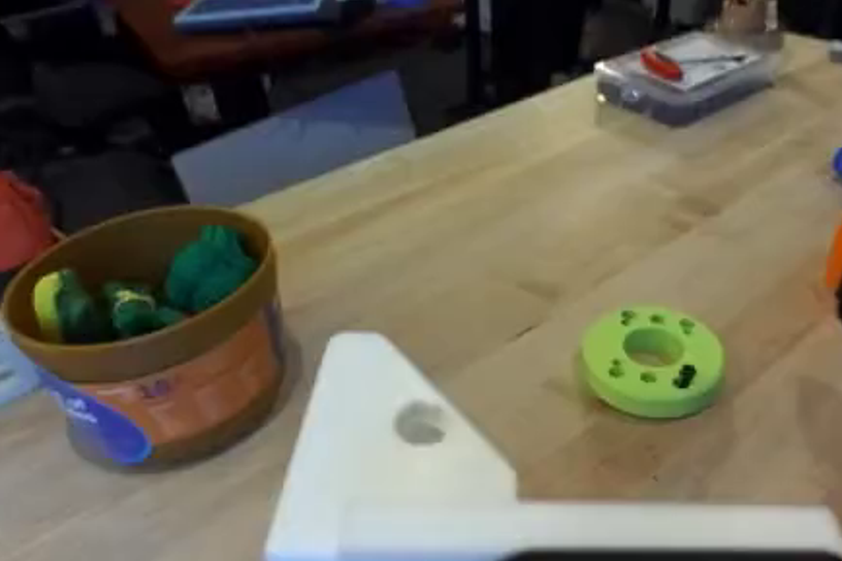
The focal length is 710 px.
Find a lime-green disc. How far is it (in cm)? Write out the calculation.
Position in the image: (652, 354)
Endpoints: (581, 362), (722, 362)
Apparent size = 722 - 581 = 141 px
Real size ~ 8.6 cm
Distance from the camera = focal length * real size / apparent size = 710 * 8.6 / 141 = 43.3 cm
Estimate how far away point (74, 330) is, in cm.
36.9
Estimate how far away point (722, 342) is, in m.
0.479
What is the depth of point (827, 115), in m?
0.788
